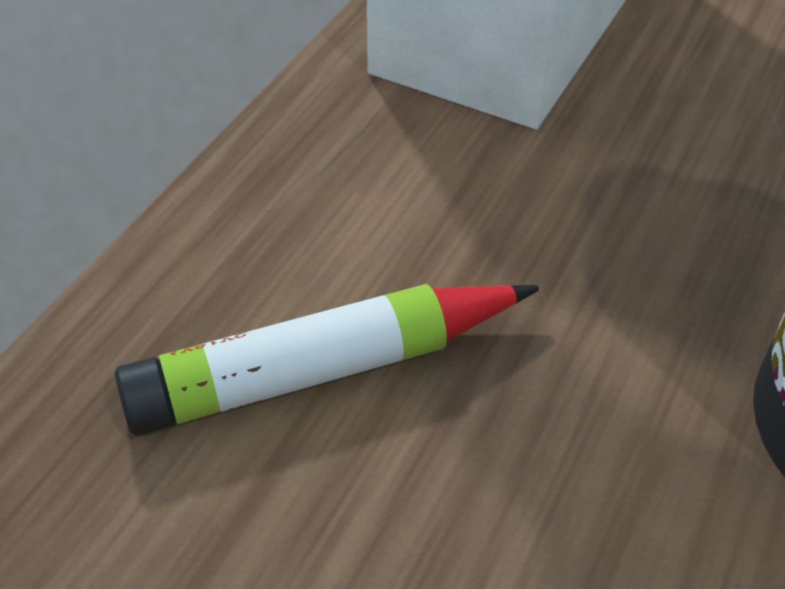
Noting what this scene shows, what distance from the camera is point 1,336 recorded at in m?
0.799

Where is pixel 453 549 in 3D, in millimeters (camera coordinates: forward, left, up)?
(207, -12, -52)

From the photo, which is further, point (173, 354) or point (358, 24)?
point (358, 24)

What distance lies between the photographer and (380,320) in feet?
0.746

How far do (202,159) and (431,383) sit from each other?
9.9 cm

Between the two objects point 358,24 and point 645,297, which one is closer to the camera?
point 645,297

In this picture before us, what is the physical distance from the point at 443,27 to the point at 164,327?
0.115m

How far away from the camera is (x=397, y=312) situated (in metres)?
0.229

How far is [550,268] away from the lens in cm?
25.9

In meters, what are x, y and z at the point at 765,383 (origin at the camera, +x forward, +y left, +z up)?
(0.224, -0.082, -0.019)

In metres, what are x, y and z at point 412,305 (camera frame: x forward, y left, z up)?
(0.230, -0.004, -0.002)

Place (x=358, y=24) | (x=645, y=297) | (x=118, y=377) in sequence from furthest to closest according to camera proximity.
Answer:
(x=358, y=24), (x=645, y=297), (x=118, y=377)

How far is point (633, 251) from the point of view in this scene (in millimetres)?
263

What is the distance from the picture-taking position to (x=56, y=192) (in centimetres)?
79.7

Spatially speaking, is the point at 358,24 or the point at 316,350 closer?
the point at 316,350

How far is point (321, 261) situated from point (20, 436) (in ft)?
0.272

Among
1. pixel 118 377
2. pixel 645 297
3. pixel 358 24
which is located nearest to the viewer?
pixel 118 377

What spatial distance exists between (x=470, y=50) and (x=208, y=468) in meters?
0.139

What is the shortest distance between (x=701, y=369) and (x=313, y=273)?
0.096m

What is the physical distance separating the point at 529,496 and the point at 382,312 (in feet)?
0.168

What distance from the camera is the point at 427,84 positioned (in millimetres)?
302

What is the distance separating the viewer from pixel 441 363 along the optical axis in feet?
0.783

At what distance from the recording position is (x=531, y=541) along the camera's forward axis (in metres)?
0.209
